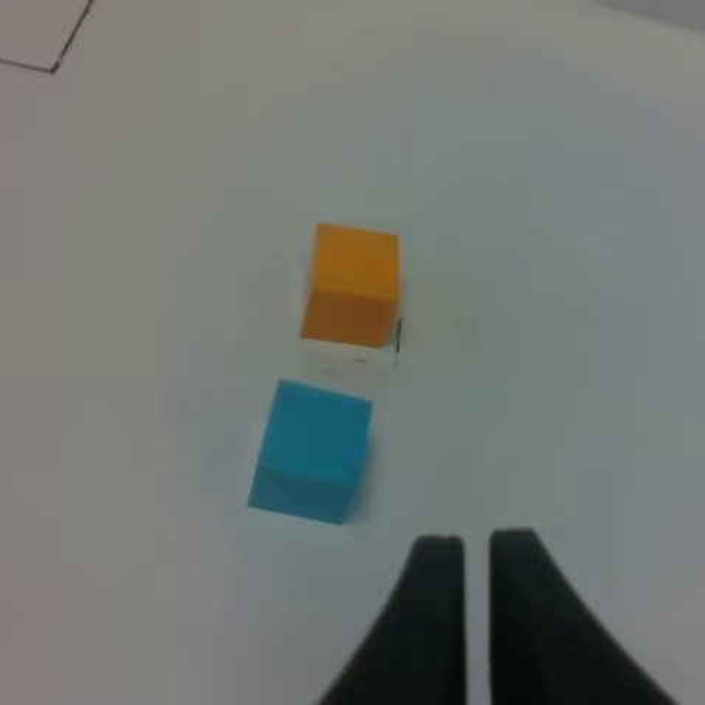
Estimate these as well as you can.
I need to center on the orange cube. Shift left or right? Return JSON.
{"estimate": "left"}

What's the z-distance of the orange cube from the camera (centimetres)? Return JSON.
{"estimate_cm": 40.7}

